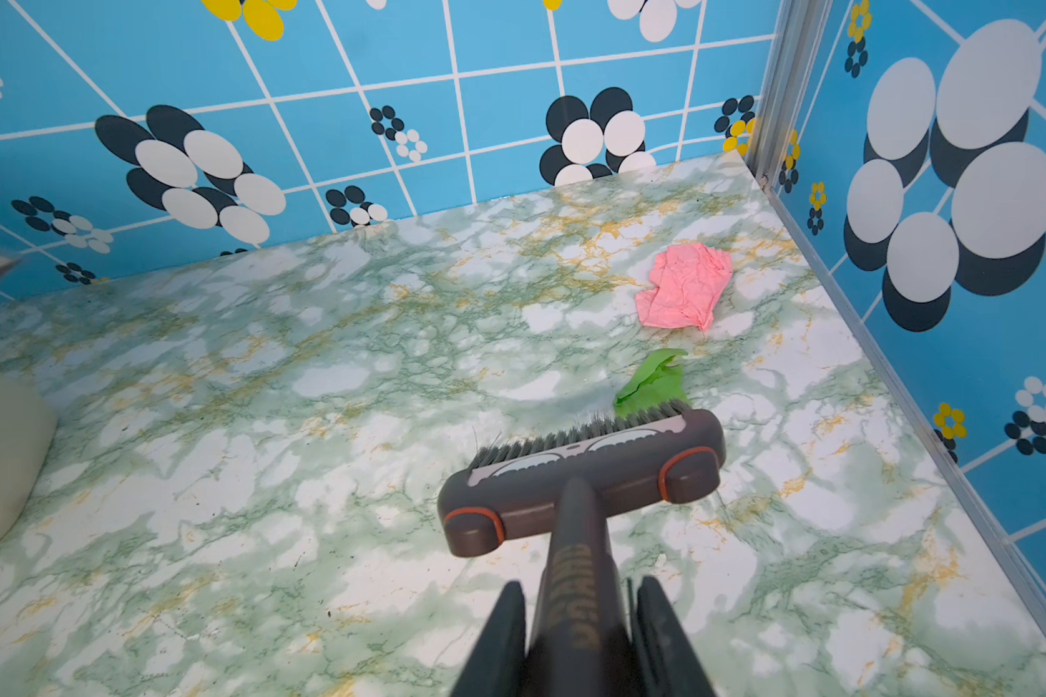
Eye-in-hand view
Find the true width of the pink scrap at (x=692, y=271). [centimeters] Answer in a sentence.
To grasp the pink scrap at (x=692, y=271), the gripper must open about 7.9 cm.
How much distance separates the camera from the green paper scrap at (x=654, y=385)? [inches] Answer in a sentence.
The camera sees the green paper scrap at (x=654, y=385) at a depth of 15.5 in.
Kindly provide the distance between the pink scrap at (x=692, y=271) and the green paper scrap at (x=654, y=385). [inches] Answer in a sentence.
Taking depth into account, the pink scrap at (x=692, y=271) and the green paper scrap at (x=654, y=385) are 5.2 in apart.
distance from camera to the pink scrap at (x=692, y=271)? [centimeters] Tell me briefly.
The pink scrap at (x=692, y=271) sits 44.5 cm from the camera.
